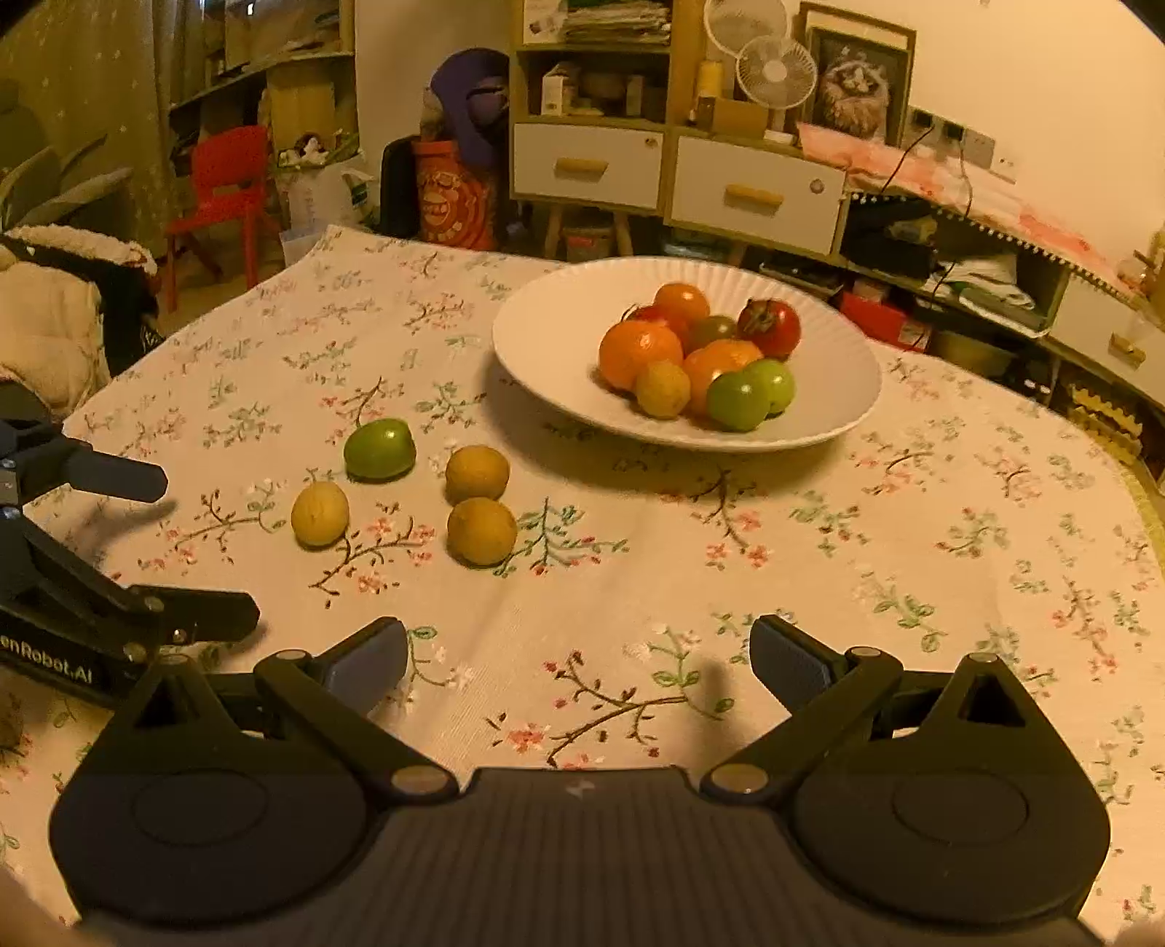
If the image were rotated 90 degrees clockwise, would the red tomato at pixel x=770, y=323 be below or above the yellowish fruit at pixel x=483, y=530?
below
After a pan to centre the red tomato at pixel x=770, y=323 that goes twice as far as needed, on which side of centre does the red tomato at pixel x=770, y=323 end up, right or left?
left
